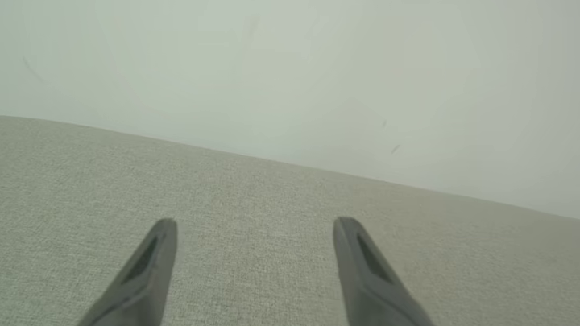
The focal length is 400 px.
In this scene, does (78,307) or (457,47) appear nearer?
(78,307)

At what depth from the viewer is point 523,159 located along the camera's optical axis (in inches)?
27.01

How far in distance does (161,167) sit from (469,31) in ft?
1.572

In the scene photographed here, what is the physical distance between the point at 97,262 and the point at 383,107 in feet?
1.642

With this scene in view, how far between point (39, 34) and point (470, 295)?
0.618 metres

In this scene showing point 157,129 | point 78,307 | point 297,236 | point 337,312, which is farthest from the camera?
point 157,129

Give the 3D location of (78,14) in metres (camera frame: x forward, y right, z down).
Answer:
(0.536, -0.292, -0.207)

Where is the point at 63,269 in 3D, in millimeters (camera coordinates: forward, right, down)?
(222, -142, 65)

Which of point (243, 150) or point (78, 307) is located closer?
point (78, 307)

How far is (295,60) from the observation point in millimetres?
593

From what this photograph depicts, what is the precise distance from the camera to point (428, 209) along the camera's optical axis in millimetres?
430

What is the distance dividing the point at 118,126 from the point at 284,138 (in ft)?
0.862

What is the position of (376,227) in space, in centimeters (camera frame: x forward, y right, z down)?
(35.9, 7.9, 5.9)

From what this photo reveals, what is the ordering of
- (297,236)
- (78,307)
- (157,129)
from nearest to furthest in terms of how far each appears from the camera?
(78,307), (297,236), (157,129)

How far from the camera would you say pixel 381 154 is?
658mm

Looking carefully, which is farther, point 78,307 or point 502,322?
point 502,322

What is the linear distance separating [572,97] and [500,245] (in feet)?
1.296

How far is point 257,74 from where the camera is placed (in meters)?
0.593

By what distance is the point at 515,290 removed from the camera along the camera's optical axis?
0.318m

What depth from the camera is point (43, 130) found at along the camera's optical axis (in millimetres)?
414

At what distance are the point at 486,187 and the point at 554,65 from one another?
0.207m

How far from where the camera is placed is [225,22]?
564 mm

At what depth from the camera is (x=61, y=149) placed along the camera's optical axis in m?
0.370
